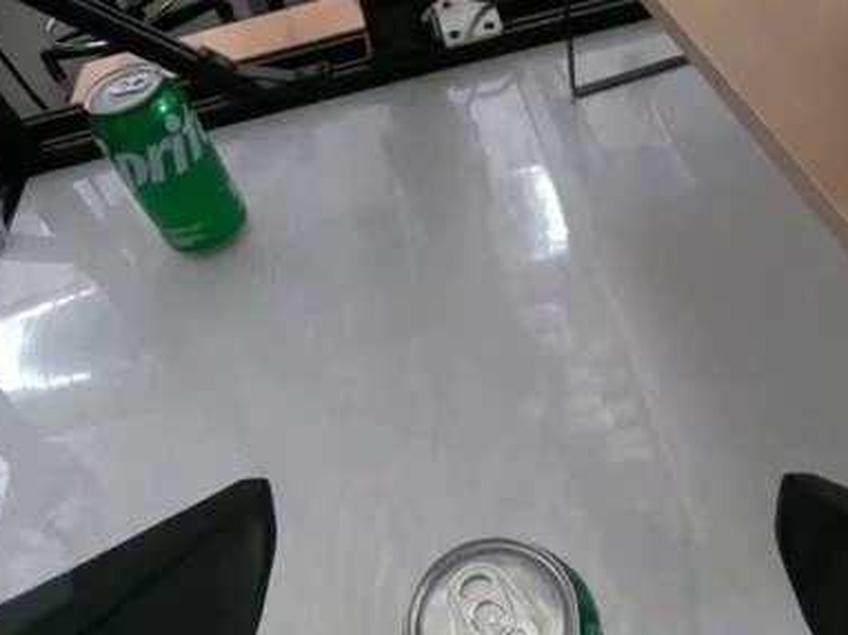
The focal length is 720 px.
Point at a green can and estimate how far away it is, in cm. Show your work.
Position in the image: (145, 125)
Endpoints: (124, 183), (206, 137)
Apparent span = √((206 - 124)² + (183 - 137)²) = 94 px
Actual span ≈ 6.3 cm
Distance from the camera = focal length × actual span / apparent span = 720 × 6.3 / 94 = 48.3 cm
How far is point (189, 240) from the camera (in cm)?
53.0
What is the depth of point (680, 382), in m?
0.404
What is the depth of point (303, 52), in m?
0.668
